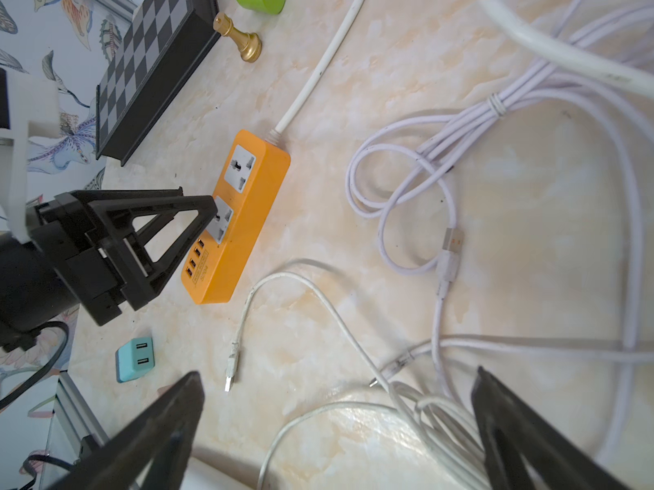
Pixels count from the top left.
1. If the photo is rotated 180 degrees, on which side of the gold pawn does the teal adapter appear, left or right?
Right
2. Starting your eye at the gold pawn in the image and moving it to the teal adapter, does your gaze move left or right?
Left
